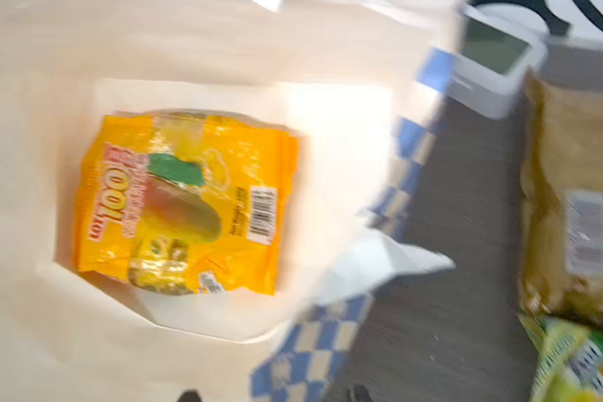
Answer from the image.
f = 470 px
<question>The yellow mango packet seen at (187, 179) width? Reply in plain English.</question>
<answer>I'd say 7.0 inches.</answer>
